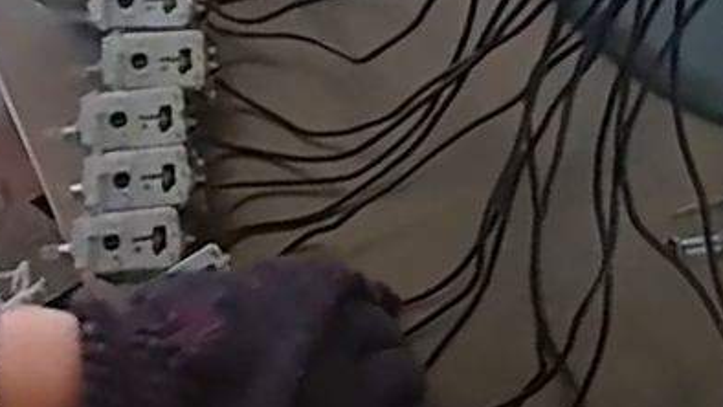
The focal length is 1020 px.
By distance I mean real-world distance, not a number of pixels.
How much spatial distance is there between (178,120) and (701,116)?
222 millimetres

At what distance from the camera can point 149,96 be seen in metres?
0.389

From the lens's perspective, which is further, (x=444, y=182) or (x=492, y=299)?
(x=444, y=182)

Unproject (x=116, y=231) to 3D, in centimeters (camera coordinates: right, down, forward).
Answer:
(-8.9, 1.0, 37.5)

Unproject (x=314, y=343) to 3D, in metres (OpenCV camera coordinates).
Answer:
(-0.015, 0.044, 0.320)

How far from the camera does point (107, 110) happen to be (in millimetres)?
386

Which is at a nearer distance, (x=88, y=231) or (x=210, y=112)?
(x=88, y=231)

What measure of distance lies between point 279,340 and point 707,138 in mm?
222

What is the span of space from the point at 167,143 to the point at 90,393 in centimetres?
11.7

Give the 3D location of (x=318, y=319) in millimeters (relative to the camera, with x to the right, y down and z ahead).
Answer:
(-14, 37, 323)

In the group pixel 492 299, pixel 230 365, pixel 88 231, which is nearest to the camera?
pixel 230 365

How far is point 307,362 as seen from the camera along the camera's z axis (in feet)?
1.040

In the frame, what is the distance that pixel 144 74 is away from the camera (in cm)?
39.3

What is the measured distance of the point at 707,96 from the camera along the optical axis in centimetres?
44.1

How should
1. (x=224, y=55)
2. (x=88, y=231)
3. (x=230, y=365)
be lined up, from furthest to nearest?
(x=224, y=55) > (x=88, y=231) > (x=230, y=365)

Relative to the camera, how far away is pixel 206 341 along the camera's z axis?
12.35 inches

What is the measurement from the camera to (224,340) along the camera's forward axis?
0.313 metres

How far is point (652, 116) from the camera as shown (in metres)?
0.436

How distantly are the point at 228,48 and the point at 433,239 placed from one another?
5.05 inches

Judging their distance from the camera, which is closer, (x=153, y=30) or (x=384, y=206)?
(x=153, y=30)

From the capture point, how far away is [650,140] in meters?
0.435

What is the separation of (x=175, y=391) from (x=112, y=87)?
13.6 cm

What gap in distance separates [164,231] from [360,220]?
0.124 meters
